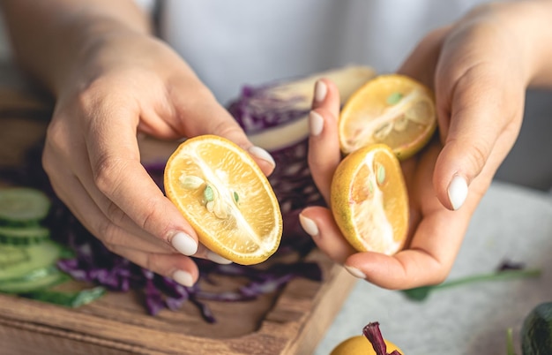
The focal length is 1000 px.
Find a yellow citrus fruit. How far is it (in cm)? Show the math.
Pixel: (225, 199)
Opposite edges: (182, 143), (269, 256)
Apparent span = sqrt((269 - 182)^2 + (256 - 143)^2) = 143 px
True span ≈ 6.0 cm
Depth = focal length * true span / apparent span = 1000 * 6.0 / 143 = 42.0 cm
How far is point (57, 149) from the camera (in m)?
0.454
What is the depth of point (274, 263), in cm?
52.5
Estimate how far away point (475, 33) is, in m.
0.476
